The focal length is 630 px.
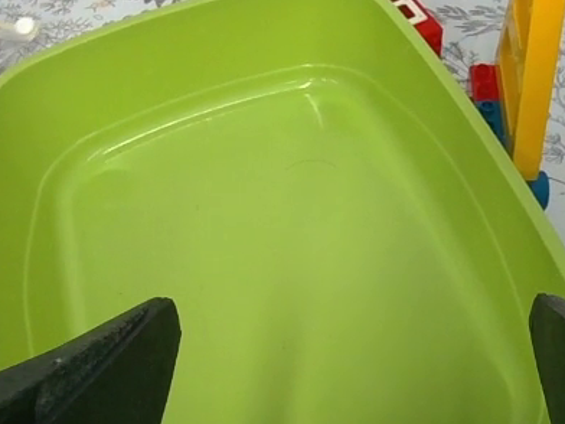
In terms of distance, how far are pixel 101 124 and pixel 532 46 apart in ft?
0.98

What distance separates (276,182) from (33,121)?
16.1 centimetres

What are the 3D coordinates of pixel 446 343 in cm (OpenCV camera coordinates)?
(9.6, 7.7, 35.3)

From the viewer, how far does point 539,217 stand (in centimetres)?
30.1

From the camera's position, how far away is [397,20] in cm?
39.1

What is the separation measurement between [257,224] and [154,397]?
0.923 ft

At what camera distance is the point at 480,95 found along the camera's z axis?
39.4 cm

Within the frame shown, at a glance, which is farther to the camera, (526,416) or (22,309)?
(22,309)

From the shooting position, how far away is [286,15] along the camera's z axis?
0.44 meters

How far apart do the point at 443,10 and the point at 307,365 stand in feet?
1.04

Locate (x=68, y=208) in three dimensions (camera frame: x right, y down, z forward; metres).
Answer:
(-0.143, -0.002, 0.443)

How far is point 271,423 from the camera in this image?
1.130 feet

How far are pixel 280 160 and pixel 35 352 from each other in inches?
7.71

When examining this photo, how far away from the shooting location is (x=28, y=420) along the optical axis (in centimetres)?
8.7

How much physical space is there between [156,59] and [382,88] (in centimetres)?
15.7

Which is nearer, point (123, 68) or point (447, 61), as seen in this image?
point (123, 68)

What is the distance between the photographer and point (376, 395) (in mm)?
343

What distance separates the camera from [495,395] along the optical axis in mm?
332

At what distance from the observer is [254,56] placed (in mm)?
457

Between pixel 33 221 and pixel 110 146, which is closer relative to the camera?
pixel 33 221

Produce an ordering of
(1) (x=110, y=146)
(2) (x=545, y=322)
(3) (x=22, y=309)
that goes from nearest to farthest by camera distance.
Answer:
(2) (x=545, y=322) → (3) (x=22, y=309) → (1) (x=110, y=146)

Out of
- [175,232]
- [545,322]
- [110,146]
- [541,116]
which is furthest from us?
[110,146]

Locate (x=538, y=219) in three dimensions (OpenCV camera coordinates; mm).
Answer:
(128, 4, 299)
